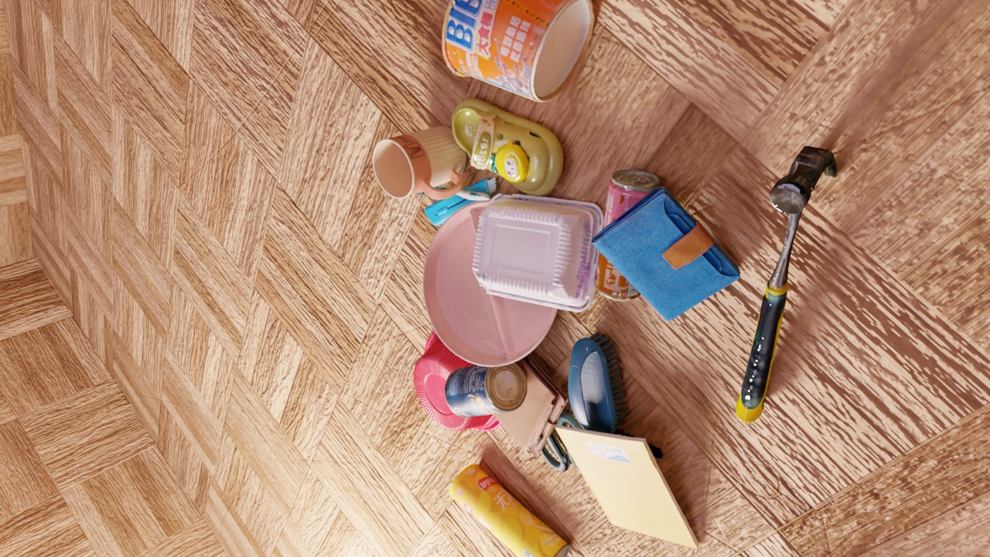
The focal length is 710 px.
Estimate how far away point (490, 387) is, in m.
0.99
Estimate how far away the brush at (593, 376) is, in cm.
93.7
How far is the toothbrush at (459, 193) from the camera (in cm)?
102.2
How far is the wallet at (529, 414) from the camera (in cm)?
104.6
